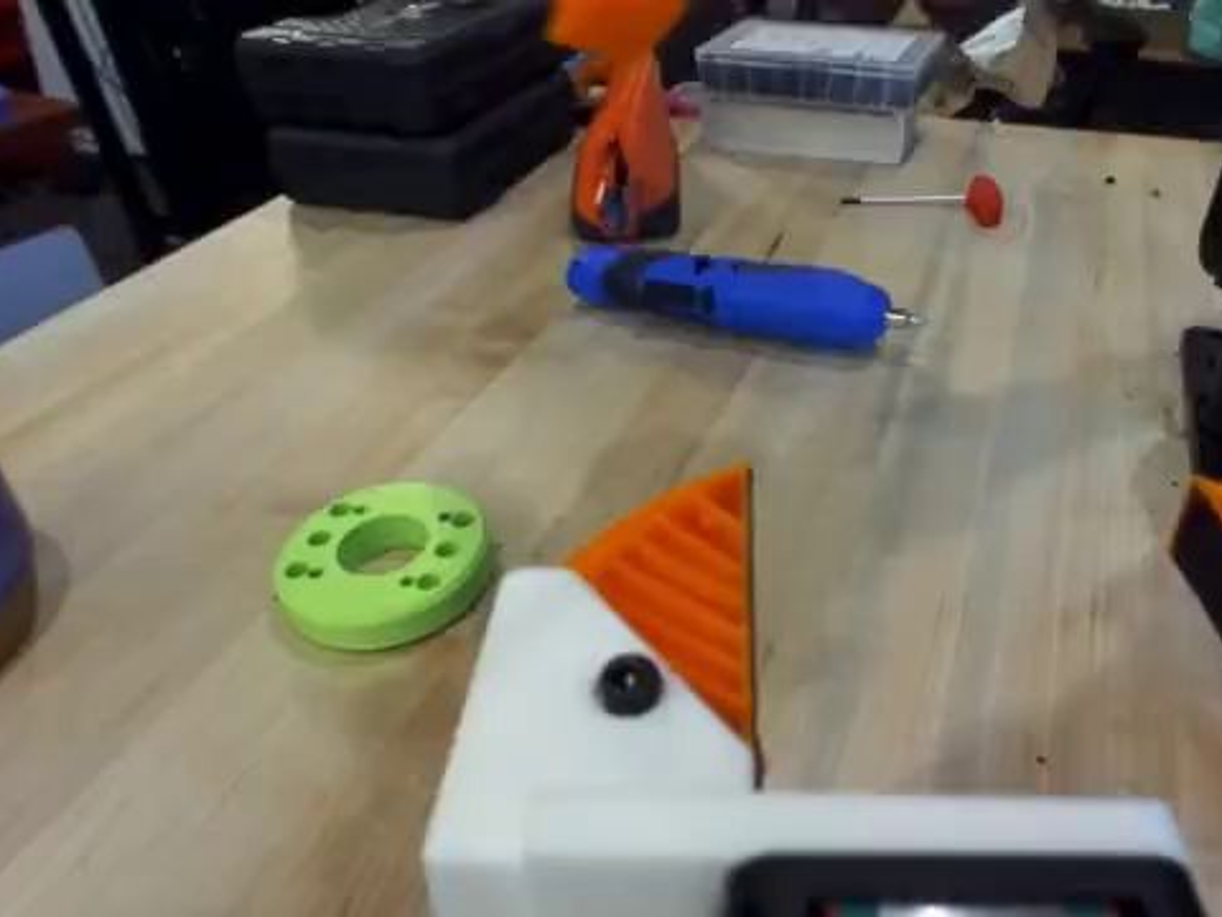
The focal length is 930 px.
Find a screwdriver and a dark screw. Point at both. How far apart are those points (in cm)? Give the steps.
Screwdriver: at (810, 306), depth ≈ 53.6 cm
Dark screw: at (630, 678), depth ≈ 13.3 cm
Gap in the image plane ≈ 13.5 cm
Depth gap = 53.6 - 13.3 = 40.3 cm
Distance = √(gap in the image plane² + depth gap²) = √(13.5² + 40.3²) = 42.5 cm
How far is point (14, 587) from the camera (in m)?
0.36
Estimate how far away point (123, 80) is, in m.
2.13
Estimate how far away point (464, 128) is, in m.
0.71
